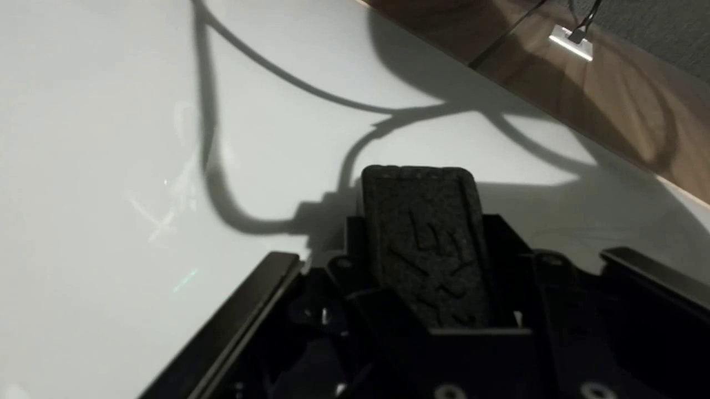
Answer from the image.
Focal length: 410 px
**Estimate the distance from the camera to the eraser at (424,244).**
Approximately 14.9 centimetres

**So which is further, point (604,334) or point (449,33)?**
Point (449,33)

**hey which is further back, point (199,382) or point (693,295)**
Point (693,295)

**What's the camera depth reading for point (675,299)?**
Approximately 10.5 centimetres

**Quick sanity check: point (237,368) more than 20 centimetres out from the camera?**
No

**Tell me the distance between the camera and point (380,208).**
Approximately 15.6 centimetres

